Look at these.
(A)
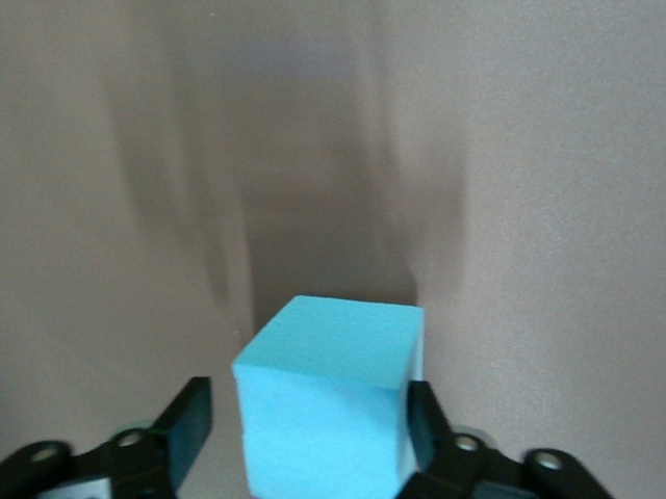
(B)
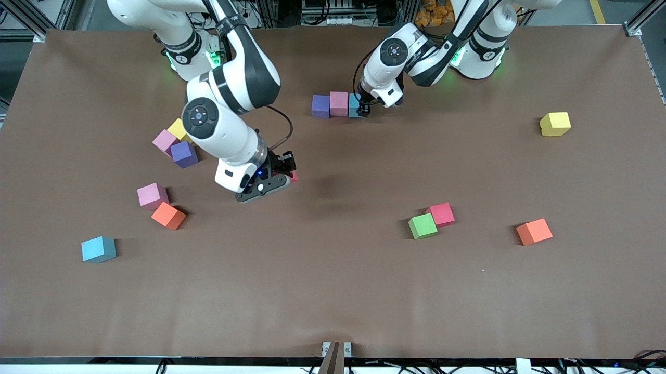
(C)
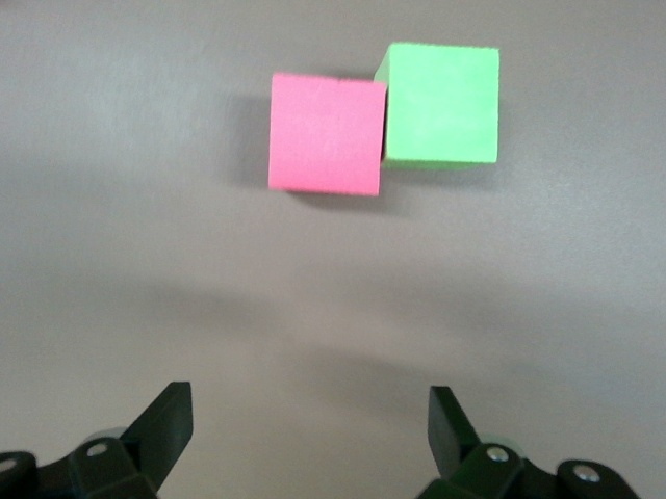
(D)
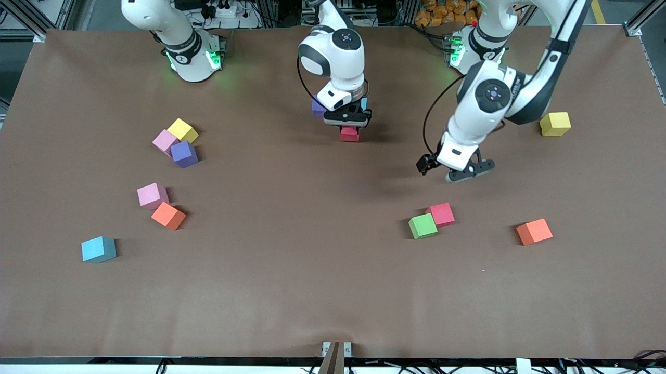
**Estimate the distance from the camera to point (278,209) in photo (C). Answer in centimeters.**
around 27.8 cm

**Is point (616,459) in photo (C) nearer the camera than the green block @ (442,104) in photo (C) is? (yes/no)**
no

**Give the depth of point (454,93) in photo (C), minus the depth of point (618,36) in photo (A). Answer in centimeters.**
8.5 cm

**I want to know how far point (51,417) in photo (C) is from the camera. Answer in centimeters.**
around 29.1 cm

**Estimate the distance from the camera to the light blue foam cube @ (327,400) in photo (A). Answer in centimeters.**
around 13.2 cm

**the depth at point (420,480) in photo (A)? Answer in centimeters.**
around 8.7 cm

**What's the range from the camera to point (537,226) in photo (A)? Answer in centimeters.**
around 15.6 cm

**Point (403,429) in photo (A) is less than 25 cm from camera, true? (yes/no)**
yes

